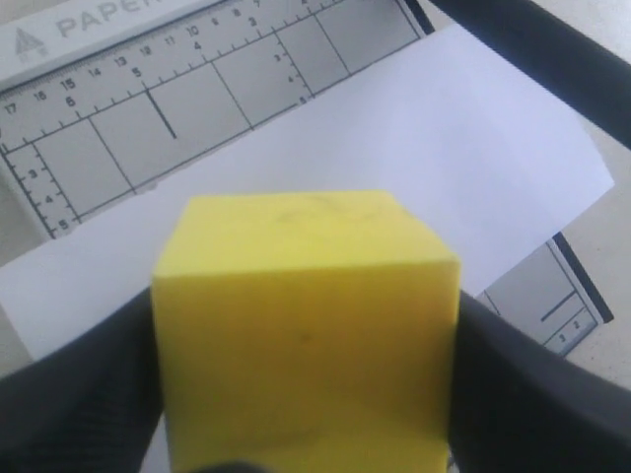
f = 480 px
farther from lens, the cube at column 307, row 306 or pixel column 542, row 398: the cube at column 307, row 306
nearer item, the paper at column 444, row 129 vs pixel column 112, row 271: pixel column 112, row 271
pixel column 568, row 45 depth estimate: 0.177m
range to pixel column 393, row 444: 0.104m
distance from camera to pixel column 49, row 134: 0.176m
